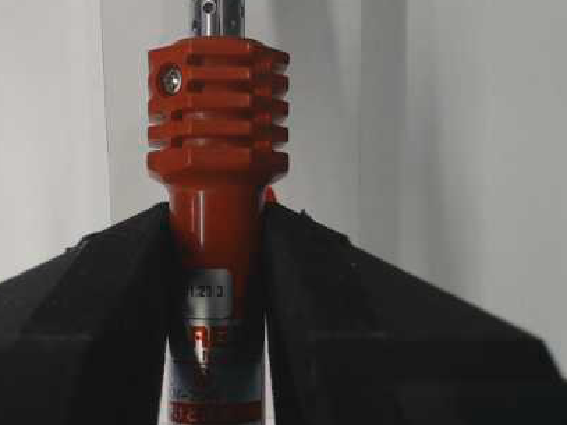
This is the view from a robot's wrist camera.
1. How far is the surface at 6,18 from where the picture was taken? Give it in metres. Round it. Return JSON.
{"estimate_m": 0.21}
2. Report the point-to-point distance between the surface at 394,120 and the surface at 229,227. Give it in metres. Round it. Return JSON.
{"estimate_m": 0.09}
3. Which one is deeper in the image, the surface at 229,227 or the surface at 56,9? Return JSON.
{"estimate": "surface at 56,9"}
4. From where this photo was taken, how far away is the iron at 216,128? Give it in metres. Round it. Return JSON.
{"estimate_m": 0.14}
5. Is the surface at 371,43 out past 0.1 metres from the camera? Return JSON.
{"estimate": true}
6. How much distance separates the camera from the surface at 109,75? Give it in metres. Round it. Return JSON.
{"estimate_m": 0.21}
